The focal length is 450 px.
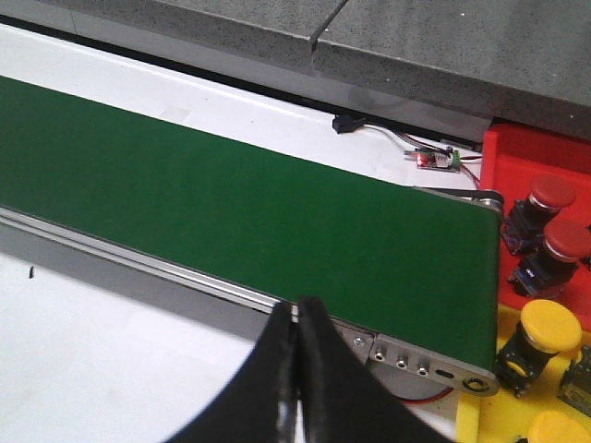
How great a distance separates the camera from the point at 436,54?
51.3 cm

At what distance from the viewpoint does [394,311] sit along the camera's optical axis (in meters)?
0.312

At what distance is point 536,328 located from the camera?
0.302m

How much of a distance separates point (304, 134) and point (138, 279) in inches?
10.46

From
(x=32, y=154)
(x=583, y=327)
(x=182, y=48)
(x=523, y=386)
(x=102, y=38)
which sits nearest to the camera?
(x=523, y=386)

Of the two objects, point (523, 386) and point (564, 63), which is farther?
point (564, 63)

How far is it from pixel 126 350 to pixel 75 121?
22.3cm

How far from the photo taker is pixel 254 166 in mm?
405

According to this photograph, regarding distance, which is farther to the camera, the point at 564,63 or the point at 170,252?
the point at 564,63

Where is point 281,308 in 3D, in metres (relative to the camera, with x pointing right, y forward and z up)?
(-0.003, 0.107, -0.023)

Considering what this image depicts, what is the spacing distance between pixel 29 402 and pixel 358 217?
0.908 ft

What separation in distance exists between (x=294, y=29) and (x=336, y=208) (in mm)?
266

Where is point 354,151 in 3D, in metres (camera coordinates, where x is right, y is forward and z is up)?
(0.073, 0.540, 0.070)

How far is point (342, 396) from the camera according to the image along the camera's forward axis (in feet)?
0.235

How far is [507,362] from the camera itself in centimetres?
32.7

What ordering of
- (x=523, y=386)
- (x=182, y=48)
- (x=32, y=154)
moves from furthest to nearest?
1. (x=182, y=48)
2. (x=32, y=154)
3. (x=523, y=386)

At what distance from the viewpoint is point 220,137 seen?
0.429 m

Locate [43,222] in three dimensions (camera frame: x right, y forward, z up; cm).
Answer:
(-18.9, 34.8, -0.9)

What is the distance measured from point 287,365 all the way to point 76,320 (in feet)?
1.111

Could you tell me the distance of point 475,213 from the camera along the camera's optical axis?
38.0 centimetres

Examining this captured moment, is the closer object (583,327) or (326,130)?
(583,327)

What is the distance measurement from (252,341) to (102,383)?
0.372 ft

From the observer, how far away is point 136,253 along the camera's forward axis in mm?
333
